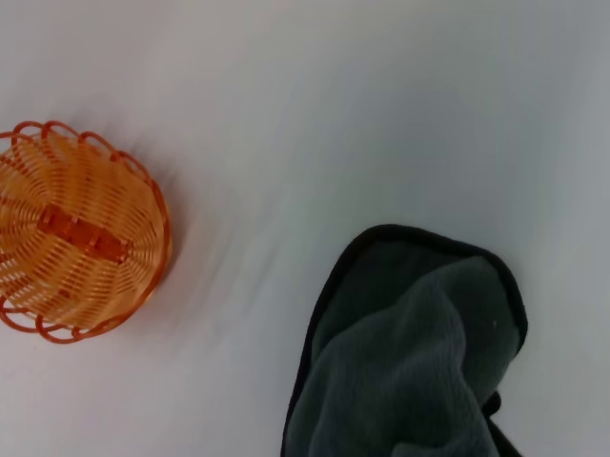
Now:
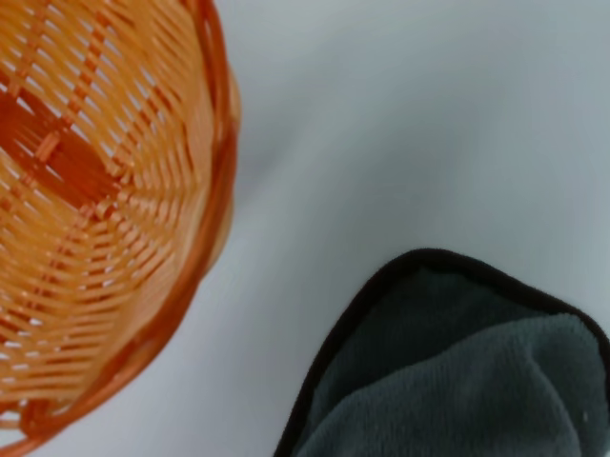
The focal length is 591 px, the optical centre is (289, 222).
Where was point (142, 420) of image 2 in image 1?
[193, 382]
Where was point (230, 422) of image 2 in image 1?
[255, 373]
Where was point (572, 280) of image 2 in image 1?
[488, 224]
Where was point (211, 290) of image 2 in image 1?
[224, 281]
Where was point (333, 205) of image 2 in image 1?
[300, 202]
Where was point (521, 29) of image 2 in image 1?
[419, 39]
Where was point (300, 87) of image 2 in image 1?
[260, 117]
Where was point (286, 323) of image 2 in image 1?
[282, 295]
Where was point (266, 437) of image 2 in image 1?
[283, 379]
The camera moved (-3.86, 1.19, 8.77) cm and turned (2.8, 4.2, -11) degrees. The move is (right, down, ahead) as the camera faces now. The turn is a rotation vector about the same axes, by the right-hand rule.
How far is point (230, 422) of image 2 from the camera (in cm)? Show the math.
Match in image 1: (255, 373)
Lens distortion: small
With the camera's turn undone = (255, 373) rotated by (-2.8, -4.2, 11) degrees = (179, 392)
Shift in x = 179 - 230 = -51 px
Pixels from centre = 179 - 289 = -110 px
Depth = (focal length * move right - pixels from centre * move ahead) / shift = (591 * (-3.86) - (-110) * 8.77) / (-51) = (-2281.26 - (-964.7)) / (-51) = -1316.56 / (-51) = 25.8 cm
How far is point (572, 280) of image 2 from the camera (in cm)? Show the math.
Match in image 1: (488, 224)
Lens distortion: small
With the camera's turn undone = (488, 224) rotated by (-2.8, -4.2, 11) degrees = (435, 286)
Shift in x = 435 - 572 = -137 px
Pixels from centre = 435 - 289 = 146 px
Depth = (focal length * move right - pixels from centre * move ahead) / shift = (591 * (-3.86) - 146 * 8.77) / (-137) = (-2281.26 - 1280.42) / (-137) = -3561.68 / (-137) = 26.0 cm
